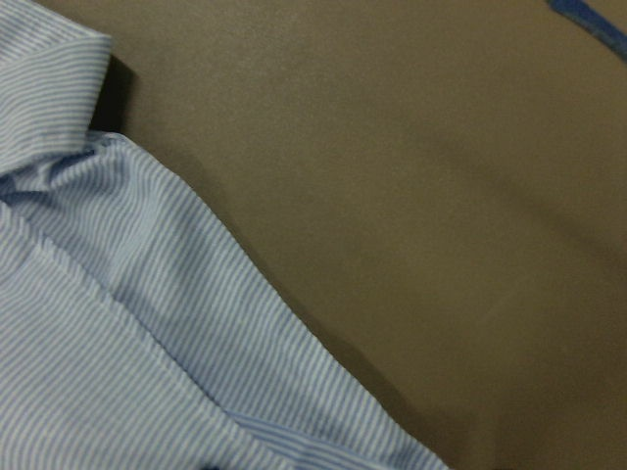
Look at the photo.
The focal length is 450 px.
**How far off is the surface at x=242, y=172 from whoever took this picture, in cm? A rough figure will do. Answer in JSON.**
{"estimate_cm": 17}

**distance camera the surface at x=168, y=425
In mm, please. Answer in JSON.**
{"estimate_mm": 155}

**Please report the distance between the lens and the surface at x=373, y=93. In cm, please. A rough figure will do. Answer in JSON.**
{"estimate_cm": 17}

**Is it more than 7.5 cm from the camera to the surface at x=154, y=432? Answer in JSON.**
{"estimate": true}

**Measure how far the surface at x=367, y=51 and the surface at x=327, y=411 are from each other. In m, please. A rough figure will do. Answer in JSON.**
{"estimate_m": 0.13}

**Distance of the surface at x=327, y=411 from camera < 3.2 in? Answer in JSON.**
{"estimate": false}

